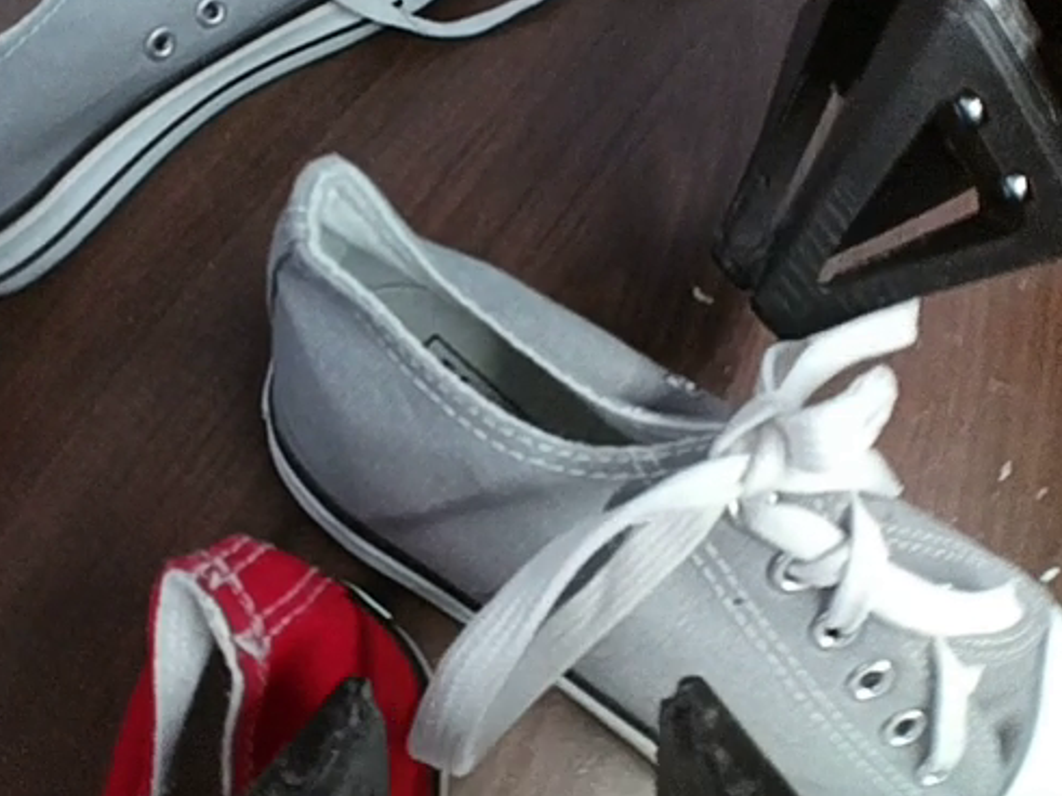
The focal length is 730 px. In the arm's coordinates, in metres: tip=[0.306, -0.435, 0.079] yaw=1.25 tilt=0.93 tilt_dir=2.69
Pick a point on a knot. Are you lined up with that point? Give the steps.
Knot: pixel (799, 444)
Where the gripper would land if lowered vertically: (514, 712)
Gap right in the image ≈ 0.043 m
Gap up in the image ≈ 0.041 m
Image right, in the arm's axes = (cos(yaw), sin(yaw)) = (cos(1.25), sin(1.25)) = (0.315, 0.949)
Image up, in the arm's axes = (-sin(yaw), cos(yaw)) = (-0.949, 0.315)
Move = gap right × image right + gap up × image up = 0.043 × (0.315, 0.949) + 0.041 × (-0.949, 0.315) = (-0.025, 0.054) m
New position = tip + move = (0.306, -0.435) + (-0.025, 0.054) = (0.281, -0.381) m
Distance to move = √((-0.025)² + 0.054²) = 0.060 m
Lined up (within 0.02 m)? 0.060 ≥ 0.02, so no
